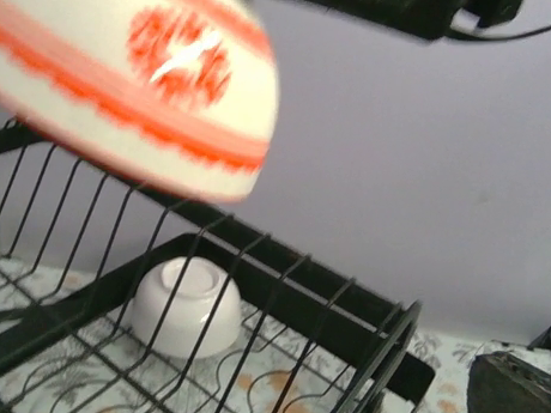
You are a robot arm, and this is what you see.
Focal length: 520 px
Out of the plain white bowl seen at (185, 307) and the spot at pixel (295, 218), closest to the camera is the plain white bowl seen at (185, 307).
Out of the spot at pixel (368, 177) and the spot at pixel (135, 174), closest to the camera is the spot at pixel (135, 174).
Out of the spot at pixel (419, 176) and the spot at pixel (97, 374), closest to the camera is the spot at pixel (97, 374).
The real-world distance between the plain white bowl seen at (185, 307) and the spot at pixel (455, 298) is approximately 368 millimeters.
The camera depth at the spot at pixel (455, 298) is 673 millimeters.
The 3D distance between the spot at pixel (97, 374) and the spot at pixel (419, 176) comes to 391 millimeters.
